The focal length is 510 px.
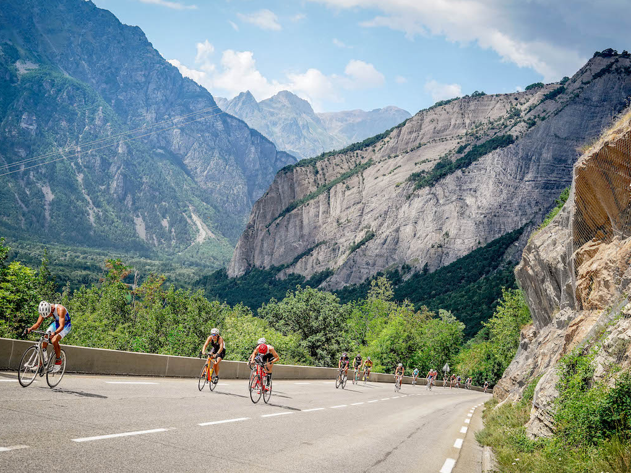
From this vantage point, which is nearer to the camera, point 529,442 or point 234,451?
point 234,451

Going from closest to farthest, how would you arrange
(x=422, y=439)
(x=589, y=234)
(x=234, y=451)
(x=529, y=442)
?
(x=234, y=451) < (x=529, y=442) < (x=422, y=439) < (x=589, y=234)

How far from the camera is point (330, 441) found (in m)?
9.81

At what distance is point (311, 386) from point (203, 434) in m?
17.8

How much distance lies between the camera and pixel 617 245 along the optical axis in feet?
53.7

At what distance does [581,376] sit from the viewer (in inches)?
373

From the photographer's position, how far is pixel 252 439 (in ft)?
28.2

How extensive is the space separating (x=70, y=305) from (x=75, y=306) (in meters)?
2.87

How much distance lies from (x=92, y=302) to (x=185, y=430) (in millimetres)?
75183

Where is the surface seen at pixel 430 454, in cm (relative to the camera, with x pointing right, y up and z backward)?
(243, -458, -1068)

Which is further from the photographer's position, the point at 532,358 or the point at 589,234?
the point at 532,358

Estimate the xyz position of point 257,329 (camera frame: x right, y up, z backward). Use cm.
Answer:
(-571, -924, -5054)

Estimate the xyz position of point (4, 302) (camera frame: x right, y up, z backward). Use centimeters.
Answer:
(-2384, -502, -3942)

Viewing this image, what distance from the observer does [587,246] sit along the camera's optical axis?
18.4m

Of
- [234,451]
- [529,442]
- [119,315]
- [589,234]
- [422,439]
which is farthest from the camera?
[119,315]

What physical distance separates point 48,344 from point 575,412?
10.3 metres

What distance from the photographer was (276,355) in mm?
15429

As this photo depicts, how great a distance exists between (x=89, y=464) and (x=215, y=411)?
5.79 metres

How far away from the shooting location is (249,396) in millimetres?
16132

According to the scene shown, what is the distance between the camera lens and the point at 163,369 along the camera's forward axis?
1822 cm

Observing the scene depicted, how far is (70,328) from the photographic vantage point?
11.1 meters

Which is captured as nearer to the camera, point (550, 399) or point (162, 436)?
point (162, 436)

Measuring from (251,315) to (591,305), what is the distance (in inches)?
2299
